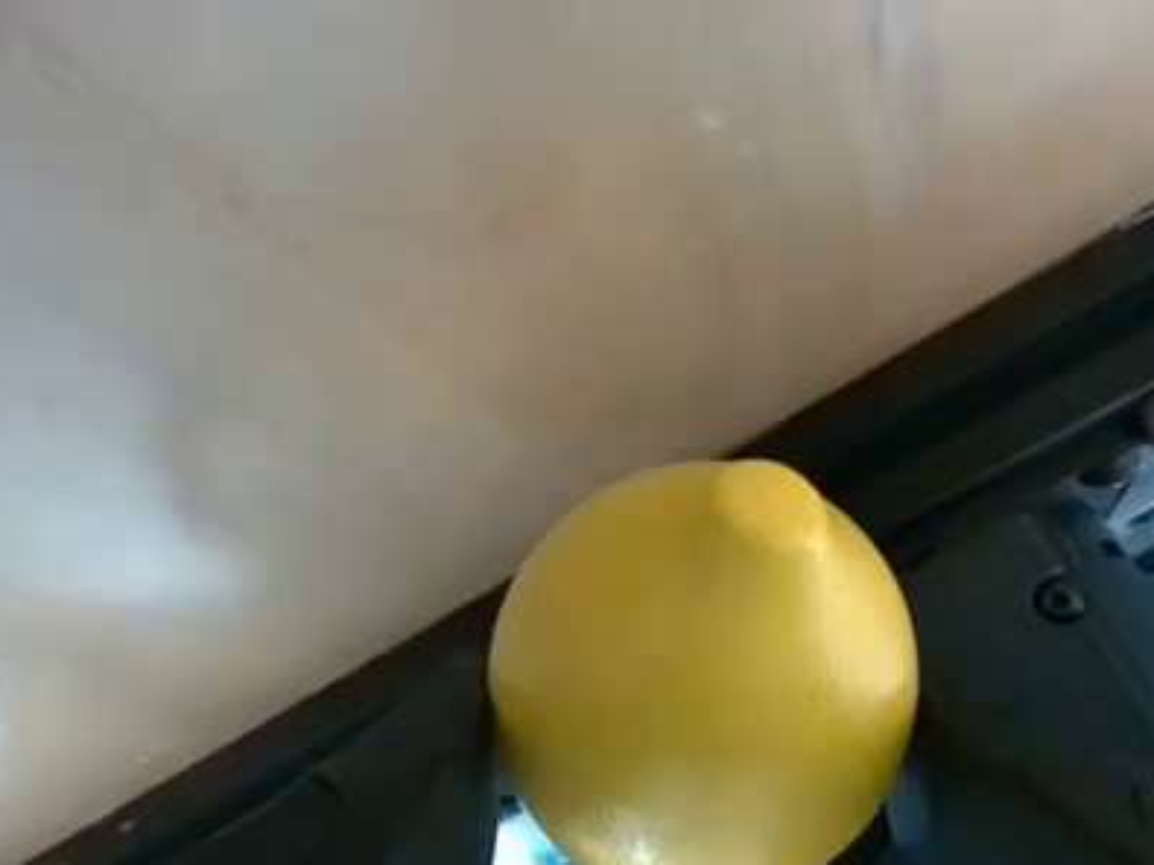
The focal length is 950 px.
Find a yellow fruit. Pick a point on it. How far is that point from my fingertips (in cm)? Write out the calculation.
Where the fingertips would meet: pixel (689, 694), depth ≈ 10.9 cm
Yellow fruit: pixel (705, 647), depth ≈ 8.2 cm
Ahead = object depth - fingertip depth = 8.2 - 10.9 = -2.7 cm
Right of the fingertips ≈ -0.1 cm
Down from the fingertips ≈ -0.9 cm
Total distance = sqrt(ahead^2 + right^2 + down^2) = sqrt((-2.7)^2 + (-0.1)^2 + (-0.9)^2) = 2.8 cm
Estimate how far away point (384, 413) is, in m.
0.097
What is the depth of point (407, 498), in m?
0.113
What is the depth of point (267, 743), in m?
0.150
